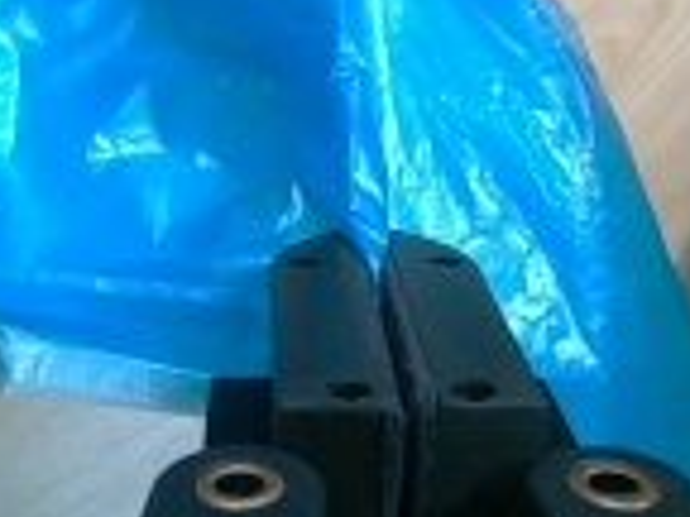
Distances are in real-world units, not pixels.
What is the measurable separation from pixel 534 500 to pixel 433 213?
0.06m

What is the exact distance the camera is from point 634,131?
38.9 centimetres

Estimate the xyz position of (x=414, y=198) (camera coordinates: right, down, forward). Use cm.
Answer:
(0.8, -0.7, 12.2)

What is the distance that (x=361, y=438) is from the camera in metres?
0.08

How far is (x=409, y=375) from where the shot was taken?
0.09 meters

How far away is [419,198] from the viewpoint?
12.2 cm

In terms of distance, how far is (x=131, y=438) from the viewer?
255 millimetres

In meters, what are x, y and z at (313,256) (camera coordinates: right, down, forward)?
(-0.003, 0.000, 0.108)

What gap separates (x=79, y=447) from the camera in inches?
9.82

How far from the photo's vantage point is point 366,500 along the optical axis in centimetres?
8.0

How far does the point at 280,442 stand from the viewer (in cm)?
7.9

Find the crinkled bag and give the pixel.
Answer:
(45, 74)
